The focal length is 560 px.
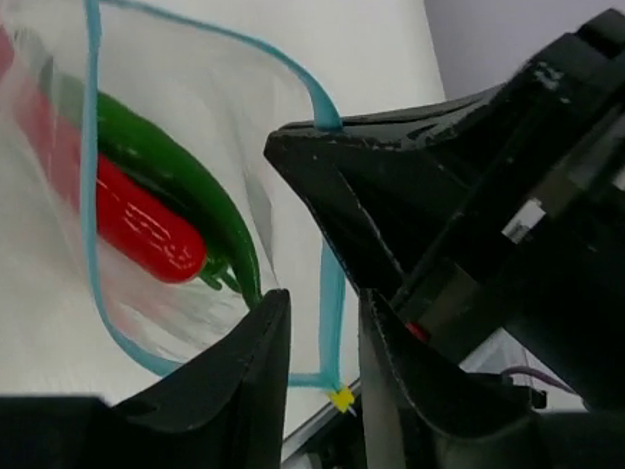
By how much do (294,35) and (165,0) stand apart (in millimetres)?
127

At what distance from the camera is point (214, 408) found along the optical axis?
0.07 metres

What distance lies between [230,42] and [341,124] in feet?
0.88

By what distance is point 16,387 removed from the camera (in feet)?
0.96

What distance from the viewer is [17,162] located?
0.991 ft

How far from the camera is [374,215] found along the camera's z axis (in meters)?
0.18

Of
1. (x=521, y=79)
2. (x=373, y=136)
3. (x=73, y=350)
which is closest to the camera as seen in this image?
(x=521, y=79)

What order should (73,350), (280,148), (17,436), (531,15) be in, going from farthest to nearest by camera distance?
(531,15) → (73,350) → (280,148) → (17,436)

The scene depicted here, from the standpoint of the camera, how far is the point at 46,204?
1.023 feet

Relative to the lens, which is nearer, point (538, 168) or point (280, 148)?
point (538, 168)

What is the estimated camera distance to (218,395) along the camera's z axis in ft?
0.26

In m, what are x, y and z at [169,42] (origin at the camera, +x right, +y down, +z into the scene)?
(-0.098, -0.131, 0.382)

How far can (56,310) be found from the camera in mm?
311

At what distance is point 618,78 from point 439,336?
0.256 feet

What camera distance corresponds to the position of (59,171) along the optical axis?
0.31m

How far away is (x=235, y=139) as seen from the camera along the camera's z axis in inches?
16.40

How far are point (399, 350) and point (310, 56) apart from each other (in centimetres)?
42.9

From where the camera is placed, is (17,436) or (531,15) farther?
(531,15)

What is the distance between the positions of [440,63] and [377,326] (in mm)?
647

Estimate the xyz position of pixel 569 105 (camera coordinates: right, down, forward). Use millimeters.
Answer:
(51, -26, 110)

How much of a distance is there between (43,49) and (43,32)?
0.01 meters

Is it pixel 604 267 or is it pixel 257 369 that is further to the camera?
pixel 604 267

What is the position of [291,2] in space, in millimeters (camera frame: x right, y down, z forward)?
(-18, -199, 478)
